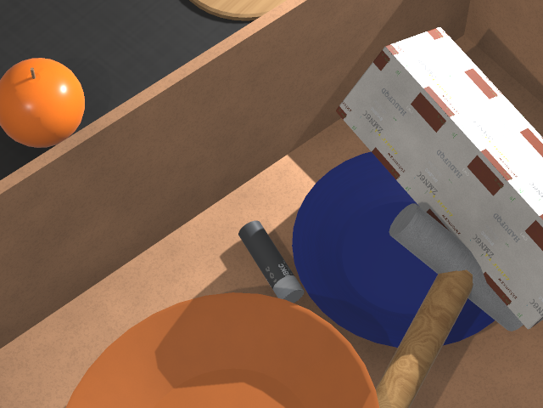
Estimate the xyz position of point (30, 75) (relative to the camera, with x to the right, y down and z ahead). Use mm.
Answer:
(-177, -94, 1058)

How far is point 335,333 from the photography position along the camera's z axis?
3.065ft

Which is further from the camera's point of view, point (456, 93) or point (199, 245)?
point (199, 245)

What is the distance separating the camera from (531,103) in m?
1.119

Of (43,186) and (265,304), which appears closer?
(43,186)

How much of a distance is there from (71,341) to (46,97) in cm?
18.1

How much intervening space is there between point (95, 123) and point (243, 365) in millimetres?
192

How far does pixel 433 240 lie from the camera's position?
0.948m

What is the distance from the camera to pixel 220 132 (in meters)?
1.000

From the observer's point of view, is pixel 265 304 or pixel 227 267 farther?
pixel 227 267

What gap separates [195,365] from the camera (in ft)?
3.177

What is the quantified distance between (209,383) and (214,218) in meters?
0.148

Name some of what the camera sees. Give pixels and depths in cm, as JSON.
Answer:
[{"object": "battery", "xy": [271, 262], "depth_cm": 102.1}]

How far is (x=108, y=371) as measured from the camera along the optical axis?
0.968 meters

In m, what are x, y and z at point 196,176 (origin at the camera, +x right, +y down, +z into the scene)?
(-0.053, -0.020, 1.021)

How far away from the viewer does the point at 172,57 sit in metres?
1.146

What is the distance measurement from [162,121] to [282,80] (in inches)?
4.29

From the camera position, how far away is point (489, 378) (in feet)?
3.255
